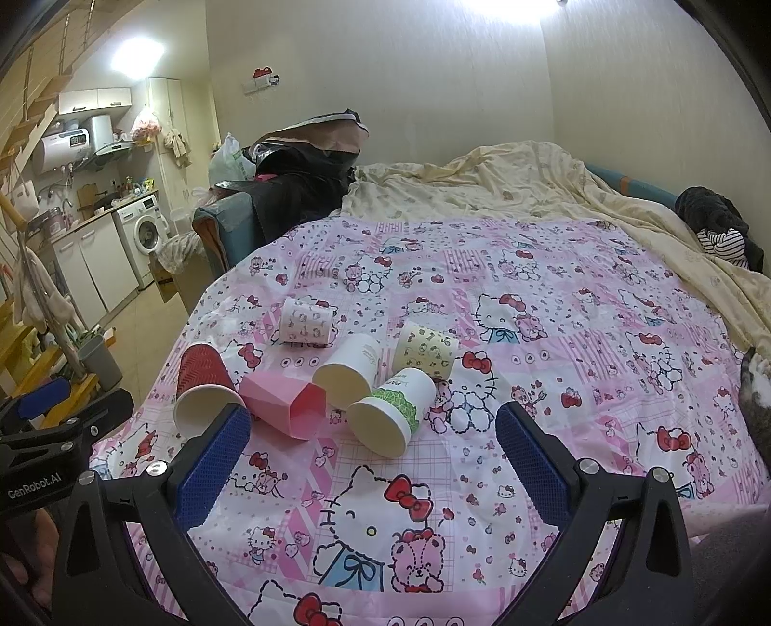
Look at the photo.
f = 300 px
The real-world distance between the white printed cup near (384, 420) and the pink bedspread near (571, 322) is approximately 35.0 cm.
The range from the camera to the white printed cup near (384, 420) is 25.7 cm.
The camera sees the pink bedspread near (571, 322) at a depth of 40.1 cm.
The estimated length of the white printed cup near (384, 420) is 9.7 cm.
